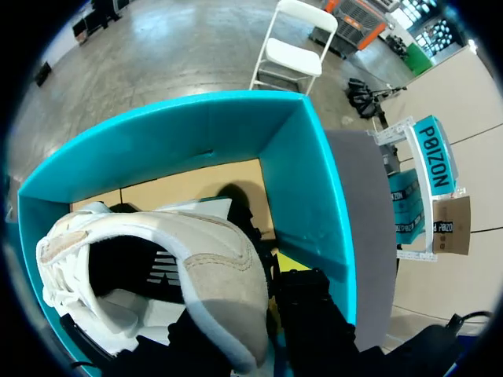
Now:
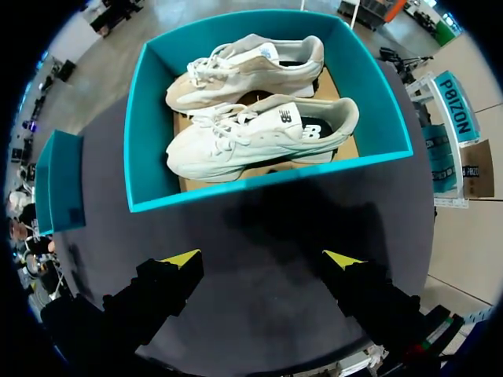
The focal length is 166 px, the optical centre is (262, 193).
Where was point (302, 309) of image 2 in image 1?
out of view
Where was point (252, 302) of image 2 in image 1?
out of view
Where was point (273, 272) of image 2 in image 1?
out of view
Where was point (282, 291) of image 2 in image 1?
out of view
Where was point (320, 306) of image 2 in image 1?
out of view
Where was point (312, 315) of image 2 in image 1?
out of view
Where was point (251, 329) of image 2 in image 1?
out of view
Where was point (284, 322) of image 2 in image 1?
out of view
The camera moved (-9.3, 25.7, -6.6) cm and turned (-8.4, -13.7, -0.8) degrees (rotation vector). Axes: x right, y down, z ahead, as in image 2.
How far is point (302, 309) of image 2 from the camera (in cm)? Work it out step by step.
Same point in image 1: out of view, so can't triangulate
Depth ≈ 29.3 cm
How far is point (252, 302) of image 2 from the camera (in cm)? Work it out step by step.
Same point in image 1: out of view, so can't triangulate
Depth ≈ 29.1 cm
